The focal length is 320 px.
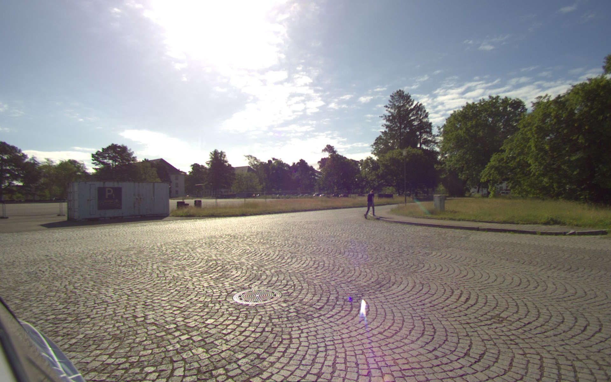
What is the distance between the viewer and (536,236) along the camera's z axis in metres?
10.2

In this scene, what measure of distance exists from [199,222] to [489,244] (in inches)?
622

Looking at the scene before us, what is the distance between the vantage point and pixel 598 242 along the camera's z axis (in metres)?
8.79

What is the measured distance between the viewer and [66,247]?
32.2 feet

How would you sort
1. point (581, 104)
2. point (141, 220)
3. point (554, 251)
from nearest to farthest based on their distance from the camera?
point (554, 251) → point (141, 220) → point (581, 104)

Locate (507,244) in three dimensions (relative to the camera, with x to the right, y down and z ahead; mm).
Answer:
(5699, 1464, 8763)

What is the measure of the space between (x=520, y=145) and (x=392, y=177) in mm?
35389

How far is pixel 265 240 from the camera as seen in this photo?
10.3 m

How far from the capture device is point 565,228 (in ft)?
37.9

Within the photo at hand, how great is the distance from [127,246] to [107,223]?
11848mm

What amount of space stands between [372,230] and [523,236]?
499cm

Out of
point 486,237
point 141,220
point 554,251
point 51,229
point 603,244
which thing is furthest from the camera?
point 141,220

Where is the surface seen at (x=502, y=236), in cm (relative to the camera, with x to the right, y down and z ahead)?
(665, 148, 1044)

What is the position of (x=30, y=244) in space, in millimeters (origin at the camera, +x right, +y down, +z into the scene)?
(-8854, 1758, 10411)

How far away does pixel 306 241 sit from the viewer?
995 centimetres

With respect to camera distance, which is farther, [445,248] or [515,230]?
[515,230]

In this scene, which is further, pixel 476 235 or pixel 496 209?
pixel 496 209

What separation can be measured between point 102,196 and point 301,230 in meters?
15.5

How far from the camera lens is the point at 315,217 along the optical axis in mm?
22372

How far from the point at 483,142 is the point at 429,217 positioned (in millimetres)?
43394

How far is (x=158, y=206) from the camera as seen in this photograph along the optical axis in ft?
79.6

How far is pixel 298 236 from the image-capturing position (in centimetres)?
1130

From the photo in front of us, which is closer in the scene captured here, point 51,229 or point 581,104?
point 51,229
